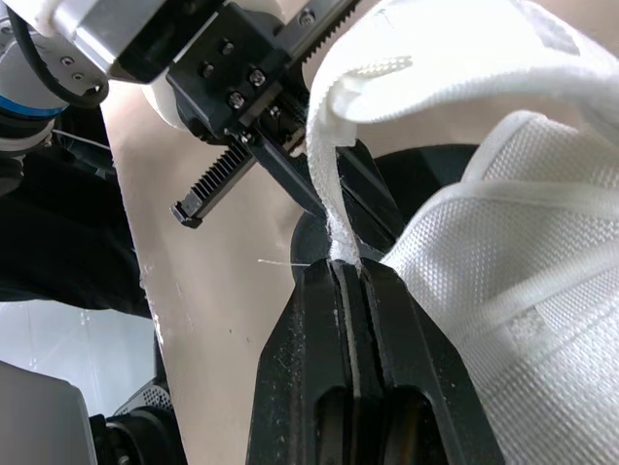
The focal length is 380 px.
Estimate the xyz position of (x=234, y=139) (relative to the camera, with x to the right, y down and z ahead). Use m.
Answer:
(-0.029, -0.035, 0.145)

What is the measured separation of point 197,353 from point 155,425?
154 mm

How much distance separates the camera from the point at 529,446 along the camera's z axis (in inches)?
2.78

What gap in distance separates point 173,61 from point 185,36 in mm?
17

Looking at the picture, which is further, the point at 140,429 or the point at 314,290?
the point at 140,429

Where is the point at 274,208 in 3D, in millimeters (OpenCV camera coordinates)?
(-17, -12, 192)

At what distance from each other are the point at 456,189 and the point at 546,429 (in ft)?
0.202

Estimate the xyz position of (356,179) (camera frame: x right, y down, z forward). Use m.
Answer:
(0.016, -0.017, 0.127)

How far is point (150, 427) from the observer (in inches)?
11.92

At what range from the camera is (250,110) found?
12.7cm

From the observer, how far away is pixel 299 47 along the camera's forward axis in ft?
0.424

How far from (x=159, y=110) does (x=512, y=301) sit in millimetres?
139

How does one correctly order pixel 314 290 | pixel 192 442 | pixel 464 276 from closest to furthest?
pixel 314 290
pixel 464 276
pixel 192 442

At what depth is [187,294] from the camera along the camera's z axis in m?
0.216

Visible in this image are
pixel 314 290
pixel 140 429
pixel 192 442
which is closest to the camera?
pixel 314 290

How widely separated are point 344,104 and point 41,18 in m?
0.072

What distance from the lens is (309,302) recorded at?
0.069 meters

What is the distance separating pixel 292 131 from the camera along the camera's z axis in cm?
13.8

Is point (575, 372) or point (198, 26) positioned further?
point (198, 26)

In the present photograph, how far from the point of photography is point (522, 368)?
0.259 ft

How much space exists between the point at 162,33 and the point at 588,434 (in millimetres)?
130

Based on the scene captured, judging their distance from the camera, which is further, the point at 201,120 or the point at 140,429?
the point at 140,429

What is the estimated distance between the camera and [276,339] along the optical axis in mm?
66
